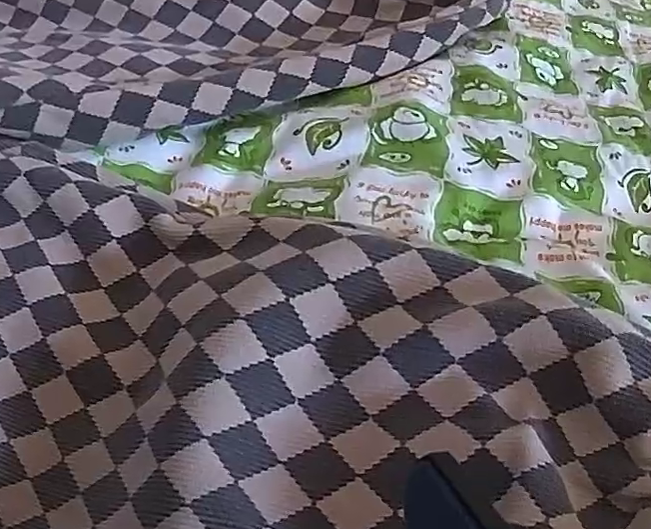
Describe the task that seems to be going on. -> It seems to involve handling or arranging bedding, though the exact task isn't clear.
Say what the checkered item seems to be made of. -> It seems to be made of a soft woven fabric with a ribbed texture.
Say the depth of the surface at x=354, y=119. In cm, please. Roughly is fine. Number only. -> 29
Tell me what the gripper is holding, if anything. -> Nothing that can be seen
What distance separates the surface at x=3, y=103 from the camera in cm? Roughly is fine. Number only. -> 25
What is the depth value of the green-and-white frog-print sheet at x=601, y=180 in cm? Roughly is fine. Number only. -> 27
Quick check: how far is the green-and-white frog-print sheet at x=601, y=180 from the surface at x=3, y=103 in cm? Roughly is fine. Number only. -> 28
